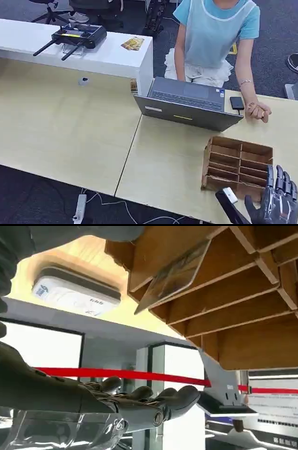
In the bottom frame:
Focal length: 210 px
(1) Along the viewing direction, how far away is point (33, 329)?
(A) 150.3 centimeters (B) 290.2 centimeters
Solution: B
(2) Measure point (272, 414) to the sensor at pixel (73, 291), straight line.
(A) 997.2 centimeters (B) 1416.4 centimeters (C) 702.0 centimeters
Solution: C
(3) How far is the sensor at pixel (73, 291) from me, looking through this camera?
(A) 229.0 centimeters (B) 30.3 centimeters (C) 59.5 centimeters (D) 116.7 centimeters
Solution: B
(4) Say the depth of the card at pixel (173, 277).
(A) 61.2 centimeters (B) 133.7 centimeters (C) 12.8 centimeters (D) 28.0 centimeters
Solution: C
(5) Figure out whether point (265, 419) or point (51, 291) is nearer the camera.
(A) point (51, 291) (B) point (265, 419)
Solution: A
